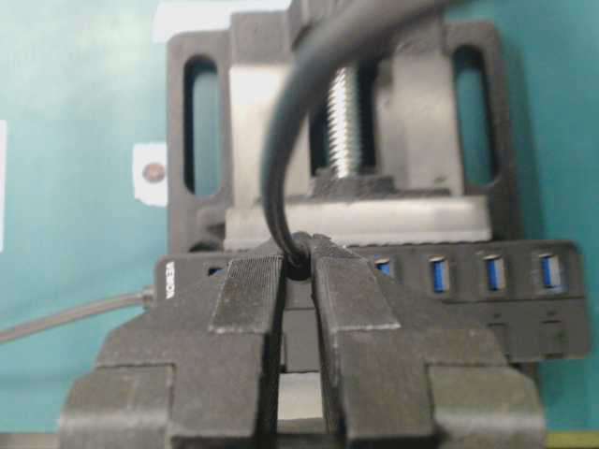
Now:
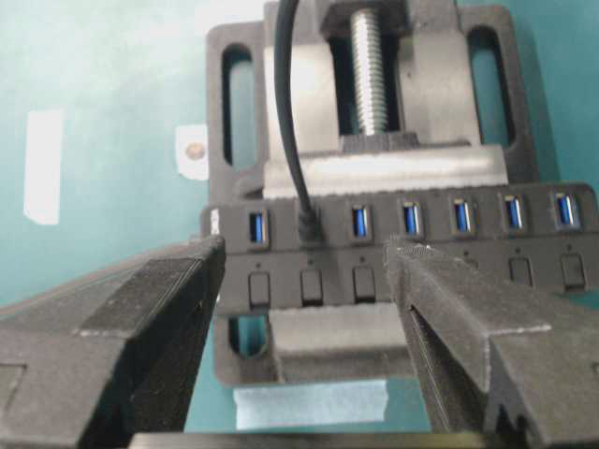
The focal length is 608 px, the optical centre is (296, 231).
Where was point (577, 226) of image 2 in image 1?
[560, 290]
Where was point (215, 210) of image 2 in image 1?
[171, 264]
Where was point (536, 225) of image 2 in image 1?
[518, 288]
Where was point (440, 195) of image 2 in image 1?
[416, 251]
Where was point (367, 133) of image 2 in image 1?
[340, 174]
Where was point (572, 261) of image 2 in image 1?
[553, 328]
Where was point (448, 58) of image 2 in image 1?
[431, 86]
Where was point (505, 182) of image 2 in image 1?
[487, 239]
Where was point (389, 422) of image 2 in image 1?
out of view
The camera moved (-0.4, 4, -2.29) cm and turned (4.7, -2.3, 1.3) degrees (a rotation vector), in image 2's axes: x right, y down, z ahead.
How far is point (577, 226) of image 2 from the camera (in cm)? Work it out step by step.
Same point in image 1: (560, 290)
Lens distortion: small
Corrected for the turn = (560, 290) rotated by (-4.7, 2.3, -1.3) degrees = (595, 336)
Disparity in y = 336 - 226 = 110 px
Pixels from centre = 336 - 231 = 105 px
Depth = (focal length × move down - pixels from centre × move ahead) / disparity = (608 × 4 - 105 × (-2.29)) / 110 = (2432 - (-240.45)) / 110 = 2672.45 / 110 = 24.3 cm
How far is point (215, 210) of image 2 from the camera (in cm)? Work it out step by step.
Same point in image 1: (171, 264)
Lens distortion: small
Corrected for the turn = (171, 264) rotated by (-4.7, 2.3, -1.3) degrees = (197, 316)
Disparity in y = 316 - 210 = 106 px
Pixels from centre = 316 - 231 = 85 px
Depth = (focal length × move down - pixels from centre × move ahead) / disparity = (608 × 4 - 85 × (-2.29)) / 106 = (2432 - (-194.65)) / 106 = 2626.65 / 106 = 24.8 cm
